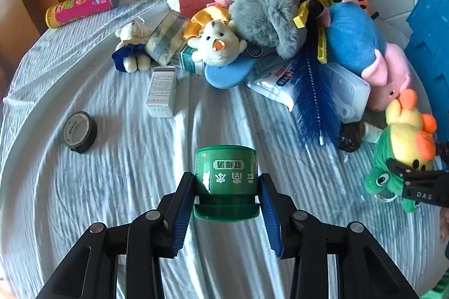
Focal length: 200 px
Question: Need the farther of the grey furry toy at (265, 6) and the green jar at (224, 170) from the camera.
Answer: grey furry toy

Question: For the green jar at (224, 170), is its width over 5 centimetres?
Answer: Nope.

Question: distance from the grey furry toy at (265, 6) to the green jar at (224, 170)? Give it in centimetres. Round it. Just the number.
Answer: 19

